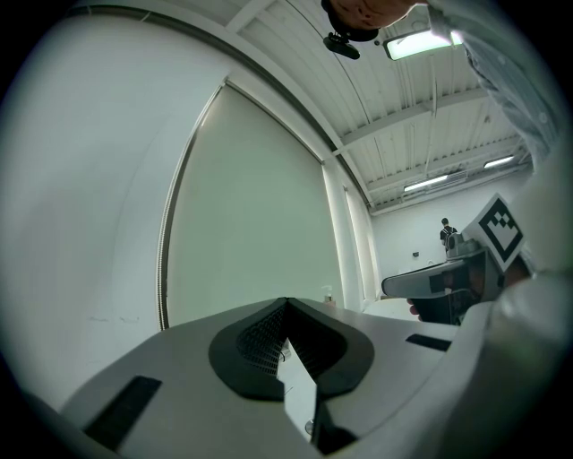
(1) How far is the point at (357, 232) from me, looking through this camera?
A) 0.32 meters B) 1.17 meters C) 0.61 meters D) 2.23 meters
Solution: D) 2.23 meters
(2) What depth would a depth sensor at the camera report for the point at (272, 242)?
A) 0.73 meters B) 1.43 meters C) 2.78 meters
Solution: A) 0.73 meters
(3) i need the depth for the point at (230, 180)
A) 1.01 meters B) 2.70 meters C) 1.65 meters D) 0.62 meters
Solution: D) 0.62 meters
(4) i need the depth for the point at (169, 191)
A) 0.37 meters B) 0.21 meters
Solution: A) 0.37 meters
